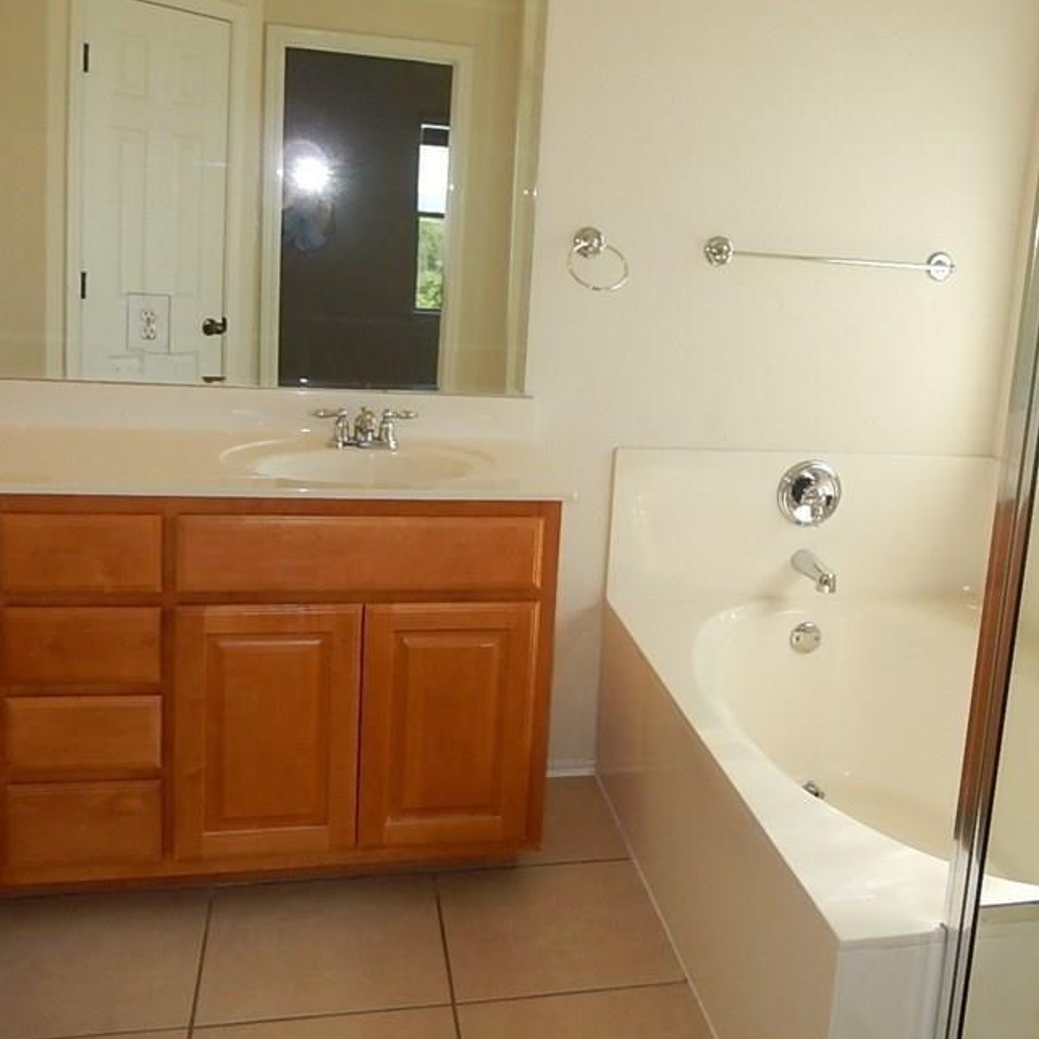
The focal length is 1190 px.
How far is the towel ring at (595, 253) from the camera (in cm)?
284.5
